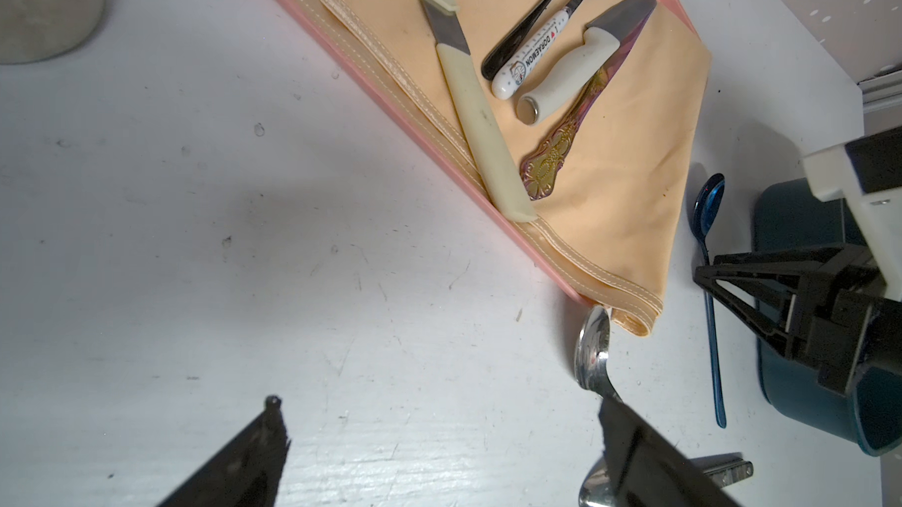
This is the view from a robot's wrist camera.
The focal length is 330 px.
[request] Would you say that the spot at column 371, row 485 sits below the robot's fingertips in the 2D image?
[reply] yes
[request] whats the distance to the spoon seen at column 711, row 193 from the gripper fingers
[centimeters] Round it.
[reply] 32
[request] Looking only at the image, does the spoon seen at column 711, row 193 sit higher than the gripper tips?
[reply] yes
